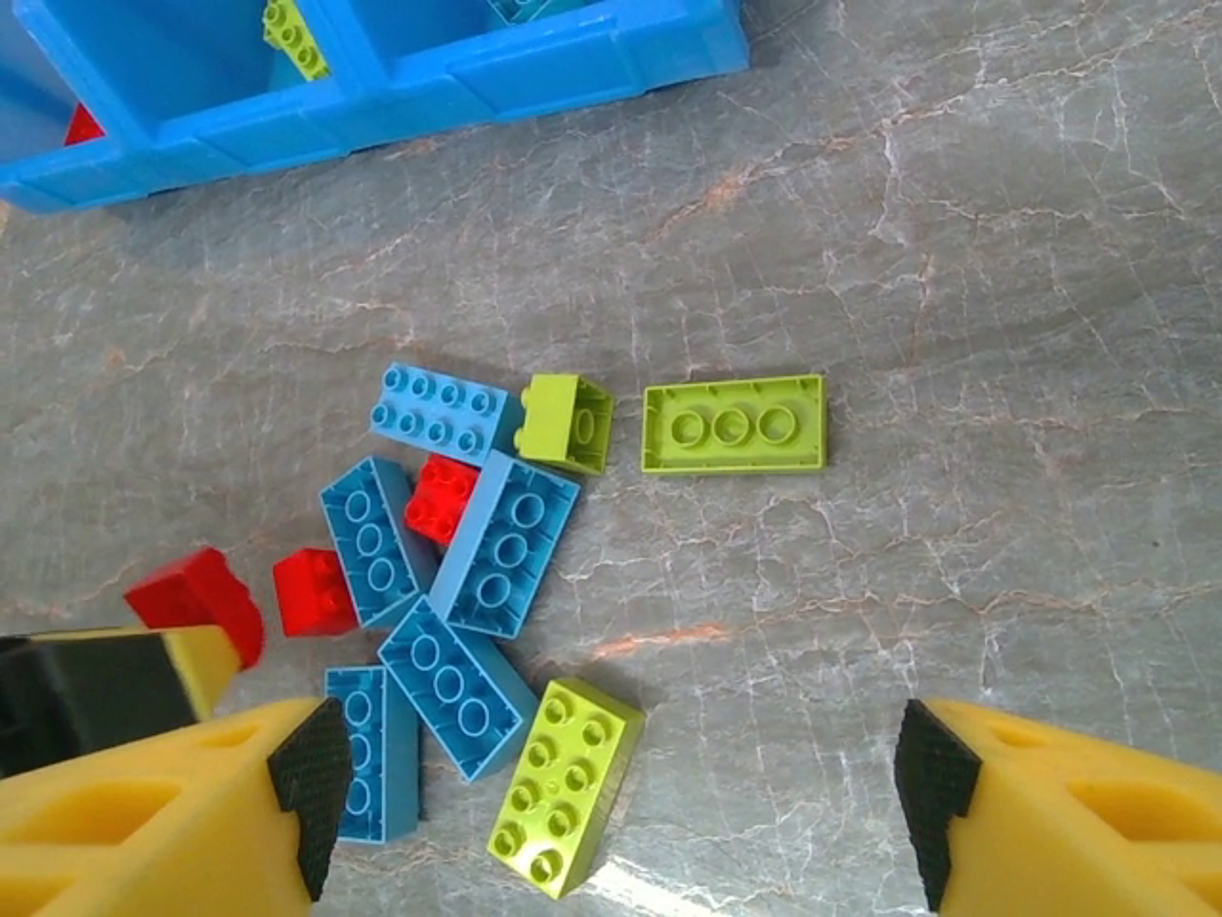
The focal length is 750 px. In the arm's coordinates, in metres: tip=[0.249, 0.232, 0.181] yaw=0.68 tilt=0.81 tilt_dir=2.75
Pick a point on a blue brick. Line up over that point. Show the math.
Blue brick: at (464, 688)
Going straight down, the gripper lands at: (851, 670)
Gap right in the image ~ -0.132 m
Gap up in the image ~ -0.008 m
Image right, in the arm's axes = (cos(yaw), sin(yaw)) = (cos(0.68), sin(0.68)) = (0.778, 0.629)
Image up, in the arm's axes = (-sin(yaw), cos(yaw)) = (-0.629, 0.778)
Move = gap right * image right + gap up * image up = -0.132 * (0.778, 0.629) + (-0.008) * (-0.629, 0.778) = (-0.098, -0.089) m
Target = tip + move = (0.249, 0.232) + (-0.098, -0.089) = (0.151, 0.143) m
Length of the move = sqrt((-0.098)**2 + (-0.089)**2) = 0.132 m
Lined up already (within 0.02 m)? 0.132 >= 0.02, so no
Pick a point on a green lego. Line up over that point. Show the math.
Green lego: at (583, 736)
Going straight down, the gripper lands at: (851, 670)
Gap right in the image ~ -0.084 m
Gap up in the image ~ -0.022 m
Image right, in the arm's axes = (cos(yaw), sin(yaw)) = (cos(0.68), sin(0.68)) = (0.778, 0.629)
Image up, in the arm's axes = (-sin(yaw), cos(yaw)) = (-0.629, 0.778)
Move = gap right * image right + gap up * image up = -0.084 * (0.778, 0.629) + (-0.022) * (-0.629, 0.778) = (-0.052, -0.070) m
Target = tip + move = (0.249, 0.232) + (-0.052, -0.070) = (0.197, 0.162) m
Length of the move = sqrt((-0.052)**2 + (-0.070)**2) = 0.087 m
Lined up already (within 0.02 m)? 0.087 >= 0.02, so no
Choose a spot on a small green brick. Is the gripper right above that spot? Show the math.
Small green brick: at (566, 430)
Going straight down, the gripper lands at: (851, 670)
Gap right in the image ~ -0.086 m
Gap up in the image ~ 0.081 m
Image right, in the arm's axes = (cos(yaw), sin(yaw)) = (cos(0.68), sin(0.68)) = (0.778, 0.629)
Image up, in the arm's axes = (-sin(yaw), cos(yaw)) = (-0.629, 0.778)
Move = gap right * image right + gap up * image up = -0.086 * (0.778, 0.629) + 0.081 * (-0.629, 0.778) = (-0.118, 0.009) m
Target = tip + move = (0.249, 0.232) + (-0.118, 0.009) = (0.131, 0.241) m
Length of the move = sqrt((-0.118)**2 + 0.009**2) = 0.118 m
Lined up (within 0.02 m)? 0.118 >= 0.02, so no
